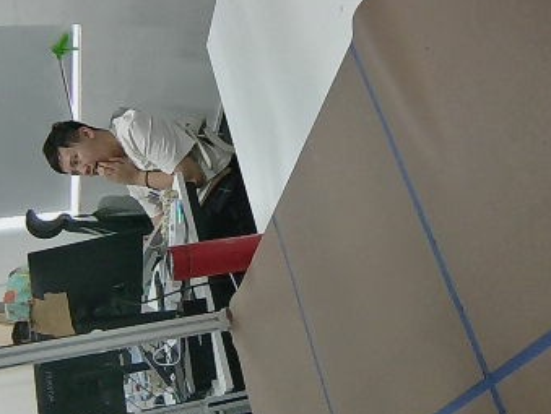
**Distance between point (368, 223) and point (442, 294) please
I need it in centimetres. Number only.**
16.2

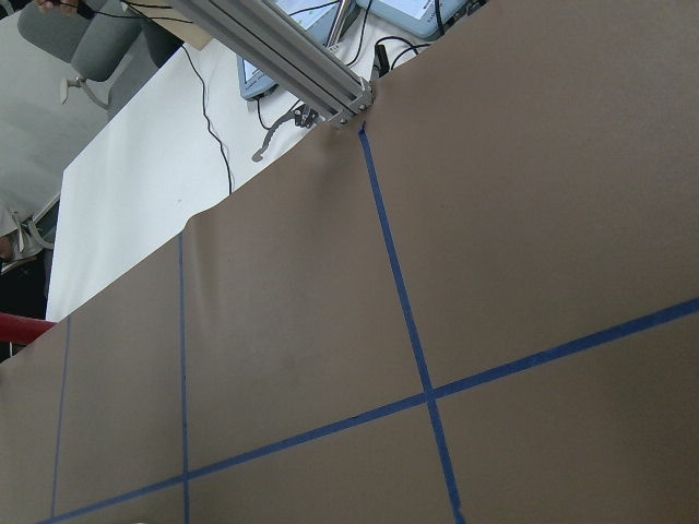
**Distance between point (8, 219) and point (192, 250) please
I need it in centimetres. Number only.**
190.7

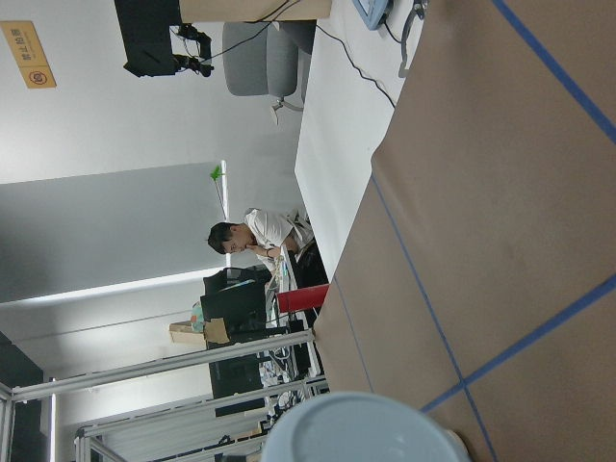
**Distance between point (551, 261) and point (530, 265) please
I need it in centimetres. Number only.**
2.9

